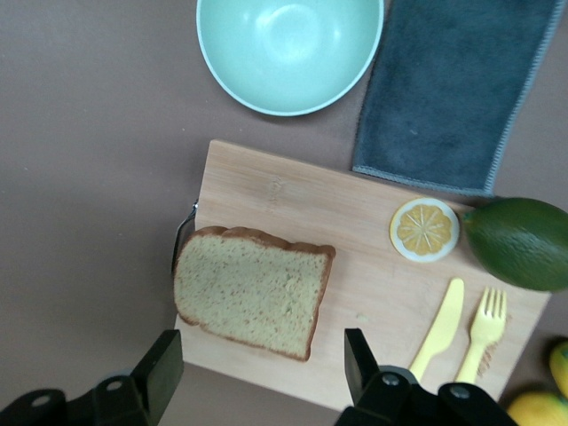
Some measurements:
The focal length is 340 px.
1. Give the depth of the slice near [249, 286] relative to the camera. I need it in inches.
That's 12.7 inches.
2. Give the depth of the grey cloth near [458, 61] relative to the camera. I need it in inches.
That's 10.9 inches.
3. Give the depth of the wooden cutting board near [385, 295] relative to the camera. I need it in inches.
That's 12.6 inches.
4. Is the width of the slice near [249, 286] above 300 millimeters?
No
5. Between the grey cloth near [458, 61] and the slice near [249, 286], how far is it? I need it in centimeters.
About 26.3 centimeters, straight-line.
